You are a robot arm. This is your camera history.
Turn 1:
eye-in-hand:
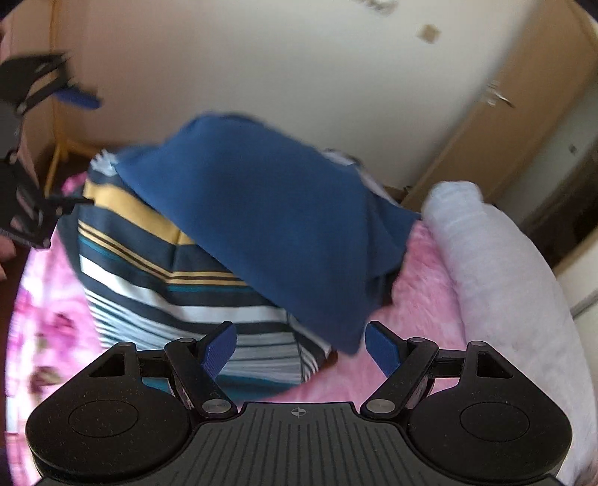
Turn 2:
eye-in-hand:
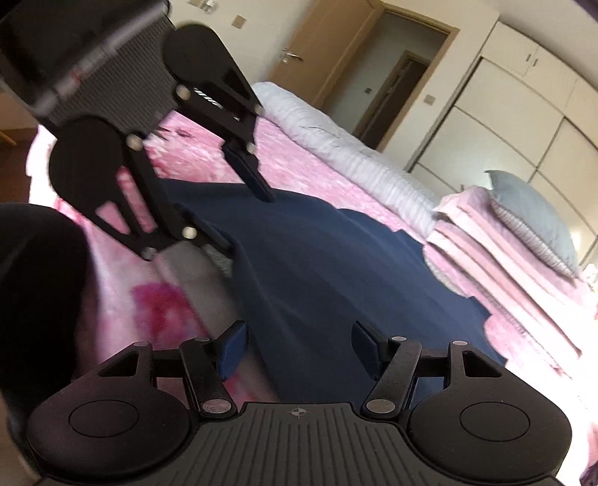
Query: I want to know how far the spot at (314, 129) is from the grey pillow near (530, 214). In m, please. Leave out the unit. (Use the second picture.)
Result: 0.816
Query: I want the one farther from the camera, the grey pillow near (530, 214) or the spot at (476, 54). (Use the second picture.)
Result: spot at (476, 54)
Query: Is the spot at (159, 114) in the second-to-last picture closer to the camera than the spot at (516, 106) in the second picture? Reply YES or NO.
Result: YES
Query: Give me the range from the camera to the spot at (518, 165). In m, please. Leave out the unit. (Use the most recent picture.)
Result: 1.688
